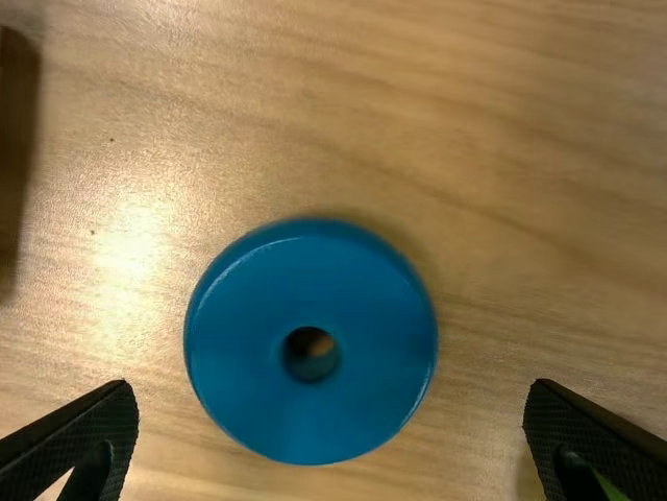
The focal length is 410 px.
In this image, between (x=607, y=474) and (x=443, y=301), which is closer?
(x=607, y=474)

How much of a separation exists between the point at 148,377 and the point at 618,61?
162 millimetres

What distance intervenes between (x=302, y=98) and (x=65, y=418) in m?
0.09

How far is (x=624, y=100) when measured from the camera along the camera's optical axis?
109mm

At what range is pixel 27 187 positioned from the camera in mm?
113

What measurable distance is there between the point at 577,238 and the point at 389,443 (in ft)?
0.28

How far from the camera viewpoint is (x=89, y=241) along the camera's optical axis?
0.12 m

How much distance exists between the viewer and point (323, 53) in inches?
4.21

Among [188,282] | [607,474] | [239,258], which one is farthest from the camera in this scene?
[188,282]

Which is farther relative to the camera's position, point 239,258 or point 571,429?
point 239,258

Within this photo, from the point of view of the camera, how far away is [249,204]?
11.5cm

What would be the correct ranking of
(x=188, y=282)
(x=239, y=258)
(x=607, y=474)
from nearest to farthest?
(x=607, y=474) → (x=239, y=258) → (x=188, y=282)

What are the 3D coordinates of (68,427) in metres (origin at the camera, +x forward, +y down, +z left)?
(0.072, 0.031, 0.046)

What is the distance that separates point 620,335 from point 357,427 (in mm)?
86

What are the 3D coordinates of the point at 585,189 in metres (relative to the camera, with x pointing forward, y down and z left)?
(0.114, -0.018, -0.073)

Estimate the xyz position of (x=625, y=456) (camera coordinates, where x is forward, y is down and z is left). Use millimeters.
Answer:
(62, 32, -46)

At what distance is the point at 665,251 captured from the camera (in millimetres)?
117

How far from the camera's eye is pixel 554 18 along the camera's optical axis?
105 mm

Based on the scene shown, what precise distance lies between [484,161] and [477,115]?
0.041ft

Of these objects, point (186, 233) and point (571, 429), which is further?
point (186, 233)

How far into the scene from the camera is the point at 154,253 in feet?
0.38

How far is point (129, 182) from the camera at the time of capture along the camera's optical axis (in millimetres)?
113

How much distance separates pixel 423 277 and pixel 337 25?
2.86 inches
